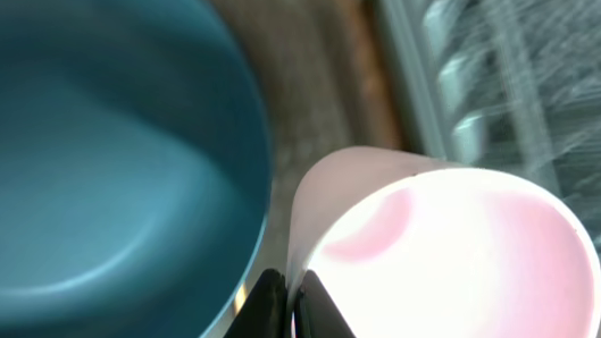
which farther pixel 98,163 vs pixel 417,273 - Pixel 98,163
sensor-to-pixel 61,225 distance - 0.174 meters
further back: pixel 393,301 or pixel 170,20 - Pixel 170,20
